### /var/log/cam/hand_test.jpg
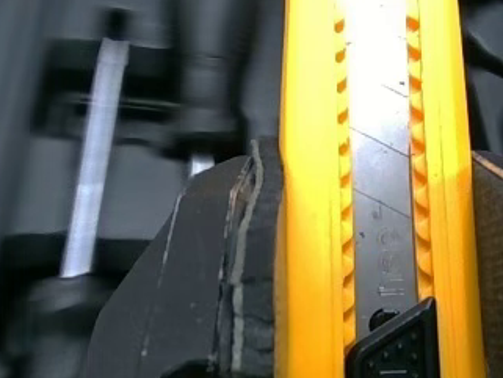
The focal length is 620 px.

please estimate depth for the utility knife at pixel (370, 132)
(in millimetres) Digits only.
94
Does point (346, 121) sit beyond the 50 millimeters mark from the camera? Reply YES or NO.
YES
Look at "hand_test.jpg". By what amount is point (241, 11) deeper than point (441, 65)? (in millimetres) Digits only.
86
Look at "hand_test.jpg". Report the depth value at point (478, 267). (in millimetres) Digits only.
83
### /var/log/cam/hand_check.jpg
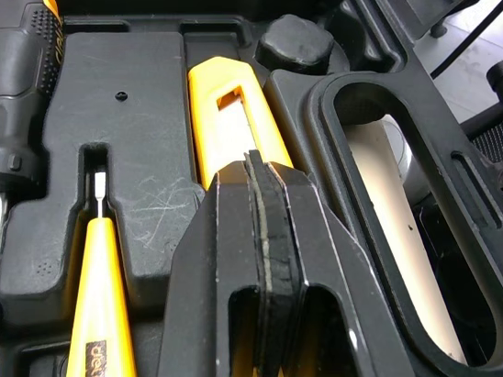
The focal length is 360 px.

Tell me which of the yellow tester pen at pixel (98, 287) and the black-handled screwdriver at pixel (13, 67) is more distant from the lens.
black-handled screwdriver
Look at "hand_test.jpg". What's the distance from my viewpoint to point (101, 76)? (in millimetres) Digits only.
174
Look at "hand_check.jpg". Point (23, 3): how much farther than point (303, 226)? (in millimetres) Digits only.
50
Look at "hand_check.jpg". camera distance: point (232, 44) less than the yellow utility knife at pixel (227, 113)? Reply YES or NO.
NO
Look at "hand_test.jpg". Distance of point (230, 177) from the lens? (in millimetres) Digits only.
83
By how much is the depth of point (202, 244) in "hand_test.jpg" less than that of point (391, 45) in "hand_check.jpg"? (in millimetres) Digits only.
79
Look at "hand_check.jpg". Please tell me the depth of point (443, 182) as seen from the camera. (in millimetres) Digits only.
116
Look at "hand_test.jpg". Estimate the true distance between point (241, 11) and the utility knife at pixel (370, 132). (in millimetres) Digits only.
98
